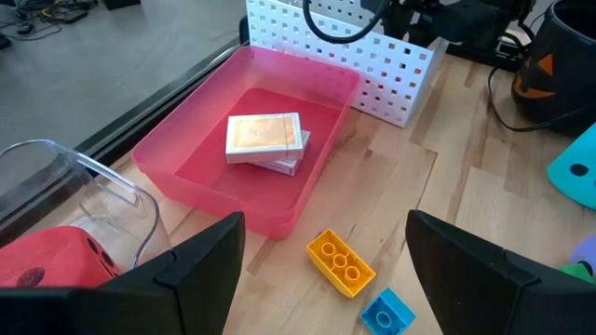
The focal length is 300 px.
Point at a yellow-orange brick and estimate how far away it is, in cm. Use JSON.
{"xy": [343, 263], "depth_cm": 29.4}
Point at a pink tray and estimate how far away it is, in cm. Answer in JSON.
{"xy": [308, 84], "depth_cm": 45.9}
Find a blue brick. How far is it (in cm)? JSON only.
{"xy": [386, 312], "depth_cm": 25.5}
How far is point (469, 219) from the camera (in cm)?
34.8
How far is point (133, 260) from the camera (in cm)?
30.0
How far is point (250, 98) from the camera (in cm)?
47.8
